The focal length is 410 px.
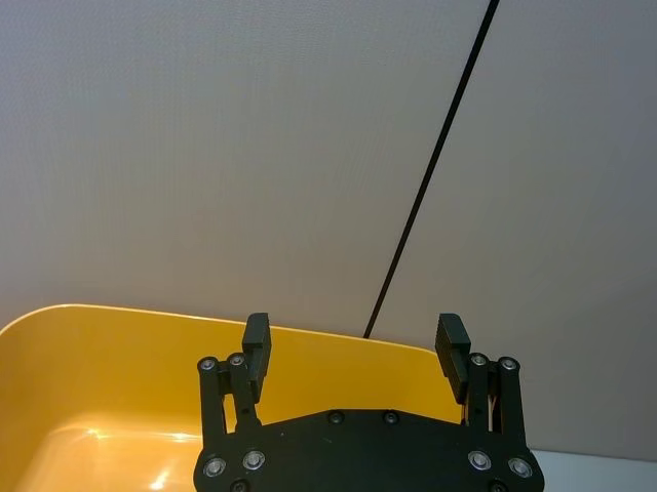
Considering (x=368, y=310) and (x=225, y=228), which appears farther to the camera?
(x=368, y=310)

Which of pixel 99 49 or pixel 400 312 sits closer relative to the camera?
pixel 99 49

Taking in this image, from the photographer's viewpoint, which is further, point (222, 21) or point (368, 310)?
point (368, 310)

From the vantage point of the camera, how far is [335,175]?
220 mm

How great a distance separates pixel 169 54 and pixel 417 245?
16.6cm

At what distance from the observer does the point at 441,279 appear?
0.862ft

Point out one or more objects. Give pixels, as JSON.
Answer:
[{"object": "black cable", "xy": [431, 165]}]

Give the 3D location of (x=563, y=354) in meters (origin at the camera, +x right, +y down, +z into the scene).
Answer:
(0.178, 0.083, 0.306)

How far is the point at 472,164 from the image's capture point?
0.709ft

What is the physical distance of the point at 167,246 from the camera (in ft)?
0.804

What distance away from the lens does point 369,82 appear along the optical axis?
19.1 centimetres

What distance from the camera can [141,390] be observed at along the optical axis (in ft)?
0.976

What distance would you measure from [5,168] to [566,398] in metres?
0.431

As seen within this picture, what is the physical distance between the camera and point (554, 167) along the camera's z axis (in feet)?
0.713

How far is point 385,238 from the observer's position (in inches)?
9.60

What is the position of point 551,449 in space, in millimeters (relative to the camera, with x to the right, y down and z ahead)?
(217, 200, 391)

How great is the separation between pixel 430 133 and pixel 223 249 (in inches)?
5.41

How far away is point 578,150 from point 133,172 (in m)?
0.237
